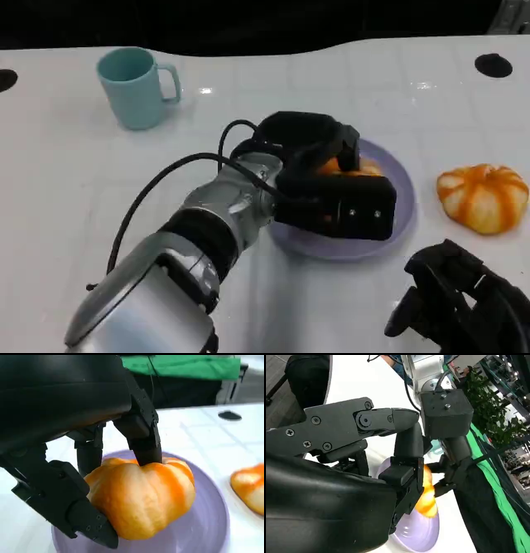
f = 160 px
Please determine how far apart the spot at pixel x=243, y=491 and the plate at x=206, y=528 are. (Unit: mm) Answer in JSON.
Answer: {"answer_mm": 76}
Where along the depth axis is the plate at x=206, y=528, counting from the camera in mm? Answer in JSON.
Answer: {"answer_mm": 176}
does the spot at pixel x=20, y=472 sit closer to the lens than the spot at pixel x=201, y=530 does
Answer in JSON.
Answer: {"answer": true}
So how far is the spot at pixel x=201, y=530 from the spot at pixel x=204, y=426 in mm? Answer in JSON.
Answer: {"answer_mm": 283}
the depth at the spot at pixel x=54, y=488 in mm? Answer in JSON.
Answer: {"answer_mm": 79}
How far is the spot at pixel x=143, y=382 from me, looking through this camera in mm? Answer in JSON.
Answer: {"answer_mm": 606}
